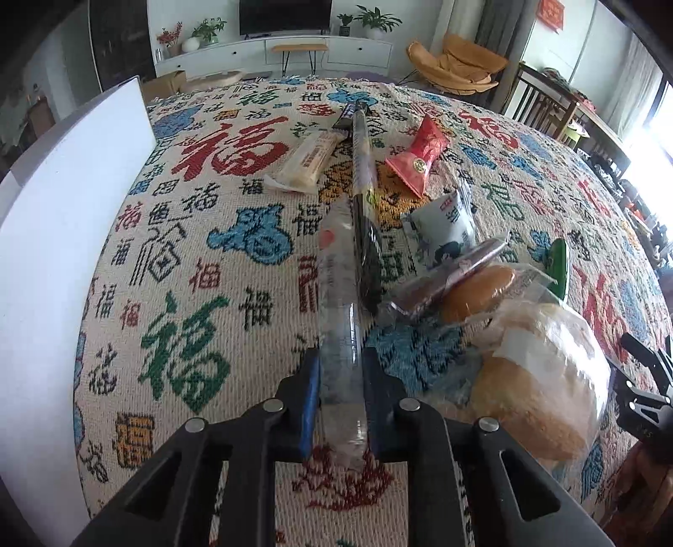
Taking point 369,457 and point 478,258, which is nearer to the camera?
point 369,457

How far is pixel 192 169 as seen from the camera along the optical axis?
198mm

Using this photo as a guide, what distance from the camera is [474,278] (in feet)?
0.43

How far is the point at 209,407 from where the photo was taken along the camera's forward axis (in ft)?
0.37

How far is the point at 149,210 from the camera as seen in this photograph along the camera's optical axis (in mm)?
169

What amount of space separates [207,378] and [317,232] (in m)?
0.12

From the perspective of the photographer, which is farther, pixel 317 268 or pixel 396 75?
pixel 396 75

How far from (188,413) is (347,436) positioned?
8.3cm

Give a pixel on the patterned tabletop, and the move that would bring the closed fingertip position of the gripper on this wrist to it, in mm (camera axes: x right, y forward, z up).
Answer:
[189,261], offset (-100, 21, 53)

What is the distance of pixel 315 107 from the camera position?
10.80 inches

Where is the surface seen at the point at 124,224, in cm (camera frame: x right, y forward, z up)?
(-18.8, 16.2, 5.7)

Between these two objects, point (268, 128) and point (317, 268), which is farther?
point (268, 128)

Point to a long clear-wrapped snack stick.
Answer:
[339, 320]

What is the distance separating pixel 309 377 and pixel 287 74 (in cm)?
263.9

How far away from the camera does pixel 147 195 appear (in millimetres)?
180

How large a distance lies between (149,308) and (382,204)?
18.3 centimetres

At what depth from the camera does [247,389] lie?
12.0 centimetres

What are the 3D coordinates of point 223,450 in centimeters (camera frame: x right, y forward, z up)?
(-3.6, 6.3, -5.0)

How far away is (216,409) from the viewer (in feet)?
0.37
